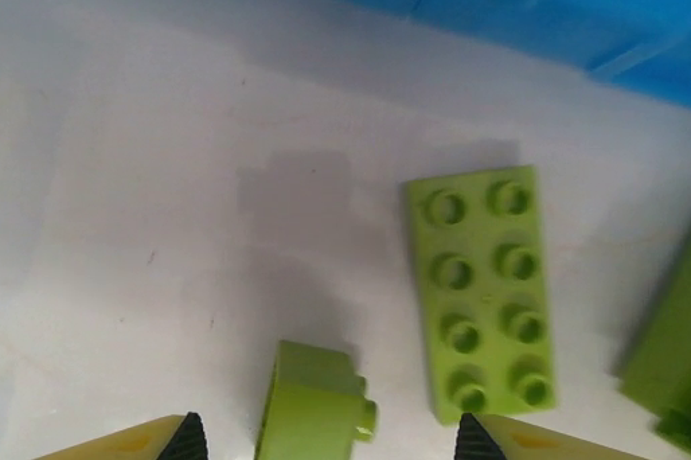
<question>In standard image coordinates, is the x value of the flat lime green two-by-four brick at (483, 293) less than half the image width? Format: JSON</question>
<answer>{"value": "no"}</answer>
<question>Does the left half of the photo contain less or more of the flat lime green two-by-four brick at (483, 293) than the right half? Format: JSON</question>
<answer>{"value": "less"}</answer>
